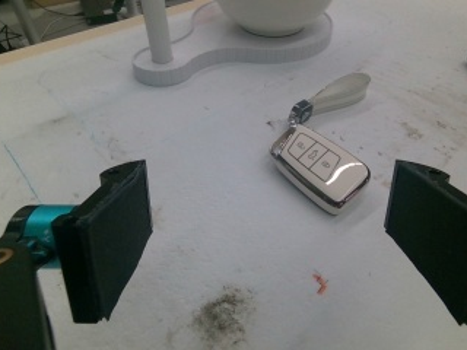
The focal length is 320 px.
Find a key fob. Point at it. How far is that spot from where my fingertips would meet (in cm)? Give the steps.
Where the fingertips would meet: pixel (267, 196), depth ≈ 11.4 cm
Key fob: pixel (330, 175), depth ≈ 20.1 cm
Forward = object depth - fingertip depth = 20.1 - 11.4 = 8.7 cm
Right of the fingertips ≈ 4.7 cm
Down from the fingertips ≈ -0.7 cm
Distance = sqrt(forward^2 + right^2 + down^2) = sqrt(8.7^2 + 4.7^2 + (-0.7)^2) = 9.9 cm
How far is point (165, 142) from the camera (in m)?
0.245
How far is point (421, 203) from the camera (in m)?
0.091
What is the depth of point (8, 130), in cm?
25.2
